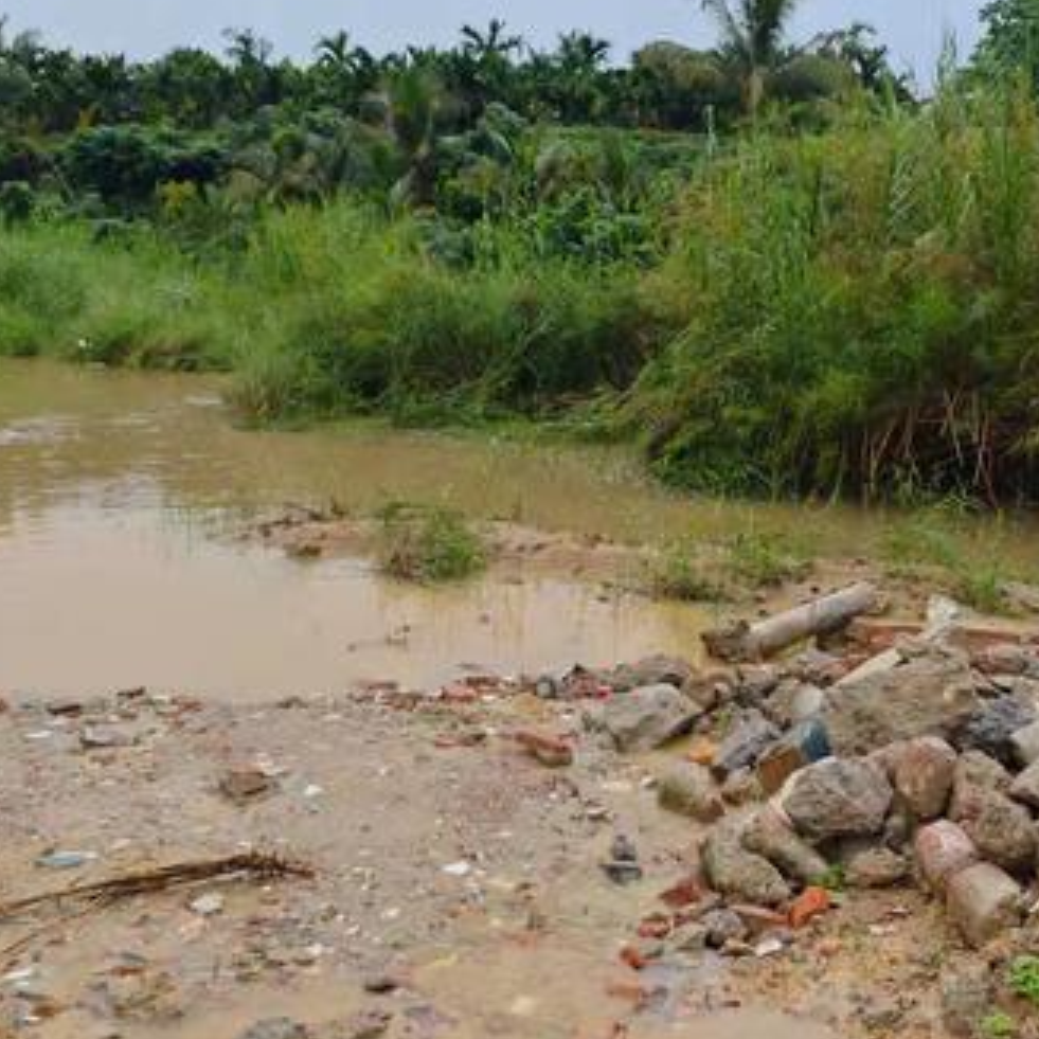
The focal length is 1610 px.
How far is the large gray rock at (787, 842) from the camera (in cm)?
377.1
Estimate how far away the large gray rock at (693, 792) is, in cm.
431.2
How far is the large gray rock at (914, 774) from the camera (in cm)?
384.0
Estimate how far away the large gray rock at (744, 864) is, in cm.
372.1
